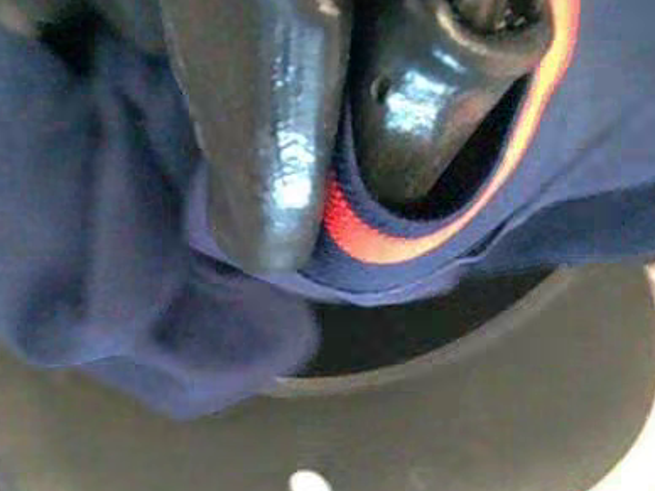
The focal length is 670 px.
Q1. Give me the depth of the surface at [269, 80].
[1] 11.9 centimeters
[2] 1.4 centimeters
[3] 2.8 centimeters
[4] 5.8 centimeters
A1. 4

Q2. is the surface at [431, 86] closer than 3.6 centimeters to the camera
[1] No
[2] Yes
A2. 1

Q3. How far is the surface at [269, 80] to the surface at [490, 80]?
[1] 3.9 centimeters
[2] 2.0 centimeters
[3] 7.7 centimeters
A3. 2

Q4. Work out how far the surface at [490, 80] is from the camera's viewpoint.
[1] 6.2 centimeters
[2] 22.4 centimeters
[3] 3.3 centimeters
[4] 11.8 centimeters
A4. 1

Q5. For this image, determine the depth of the surface at [321, 221].
[1] 7.4 centimeters
[2] 3.6 centimeters
A5. 1

Q6. The surface at [394, 73] — depth?
[1] 6.3 centimeters
[2] 3.3 centimeters
A6. 1

Q7. What's the camera depth reading for the surface at [367, 120]?
[1] 12.8 centimeters
[2] 6.8 centimeters
A7. 2

